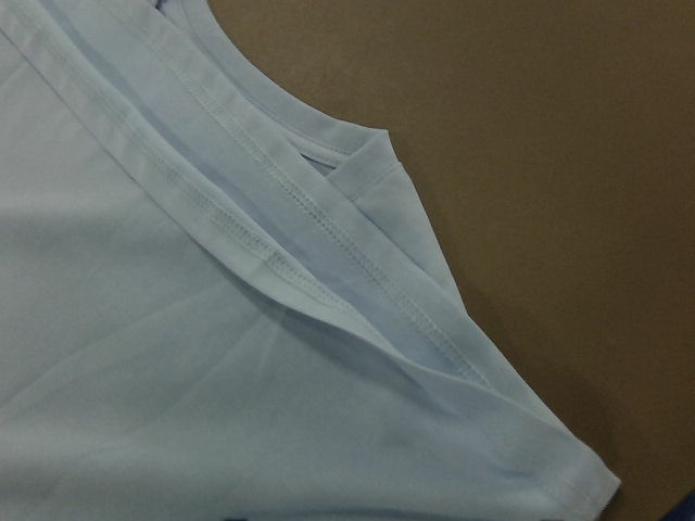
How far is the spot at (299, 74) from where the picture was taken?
26.1 cm
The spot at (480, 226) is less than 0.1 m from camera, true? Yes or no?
no
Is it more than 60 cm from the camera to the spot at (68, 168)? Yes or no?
no
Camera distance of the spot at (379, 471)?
19.8 cm
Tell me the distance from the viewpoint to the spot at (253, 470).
20.8 cm
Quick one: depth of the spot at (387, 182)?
23.2 cm
